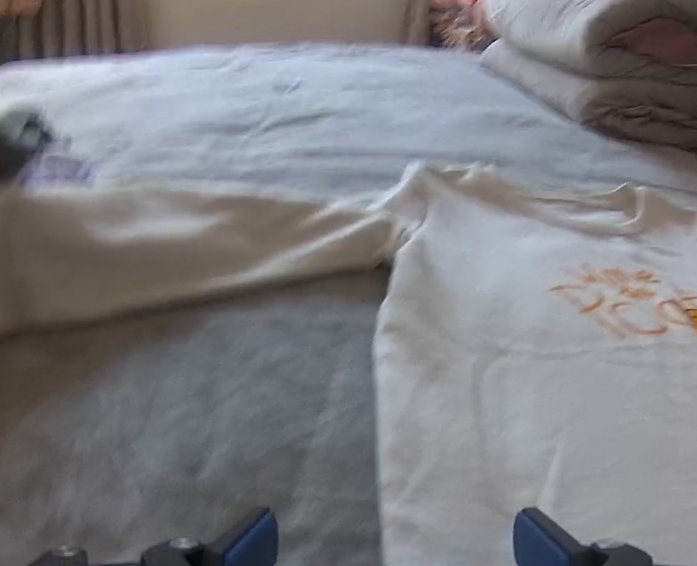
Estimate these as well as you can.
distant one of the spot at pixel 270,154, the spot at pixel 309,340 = the spot at pixel 270,154
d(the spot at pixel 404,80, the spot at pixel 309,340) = 32 inches
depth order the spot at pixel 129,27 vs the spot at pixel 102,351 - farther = the spot at pixel 129,27
